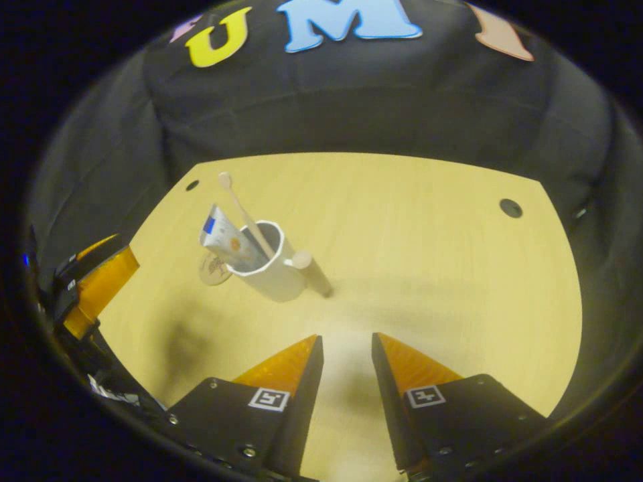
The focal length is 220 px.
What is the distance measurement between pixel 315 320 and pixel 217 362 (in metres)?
0.17

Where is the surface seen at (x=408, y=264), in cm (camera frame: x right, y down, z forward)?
(12.2, 3.8, 28.3)

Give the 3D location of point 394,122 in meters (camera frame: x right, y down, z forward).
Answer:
(0.169, -0.337, 0.437)

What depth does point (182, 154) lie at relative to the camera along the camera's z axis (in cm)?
75.2

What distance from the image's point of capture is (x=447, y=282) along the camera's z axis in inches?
9.87

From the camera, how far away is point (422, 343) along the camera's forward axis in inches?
8.26

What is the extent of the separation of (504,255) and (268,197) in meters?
0.47

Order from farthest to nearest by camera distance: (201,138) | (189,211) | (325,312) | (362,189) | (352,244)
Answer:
(201,138), (189,211), (362,189), (352,244), (325,312)

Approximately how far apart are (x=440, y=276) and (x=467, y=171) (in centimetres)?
32.4

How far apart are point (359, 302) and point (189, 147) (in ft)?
3.11

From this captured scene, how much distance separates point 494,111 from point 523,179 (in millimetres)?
212

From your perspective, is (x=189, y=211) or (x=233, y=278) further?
(x=189, y=211)

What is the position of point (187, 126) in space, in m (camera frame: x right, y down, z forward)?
(-0.566, -0.524, 0.628)

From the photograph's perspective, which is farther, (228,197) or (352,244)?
(228,197)

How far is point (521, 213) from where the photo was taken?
0.28 meters

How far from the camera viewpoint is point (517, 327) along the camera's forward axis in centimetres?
17.4

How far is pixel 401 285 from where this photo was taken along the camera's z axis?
26.6 centimetres

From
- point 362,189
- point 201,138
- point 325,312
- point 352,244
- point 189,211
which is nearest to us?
point 325,312

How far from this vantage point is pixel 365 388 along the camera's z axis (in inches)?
7.53

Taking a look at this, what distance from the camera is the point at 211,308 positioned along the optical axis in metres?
0.30

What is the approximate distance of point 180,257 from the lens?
0.40 metres

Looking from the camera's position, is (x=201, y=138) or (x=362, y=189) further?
(x=201, y=138)

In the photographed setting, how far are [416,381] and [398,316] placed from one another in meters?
0.18
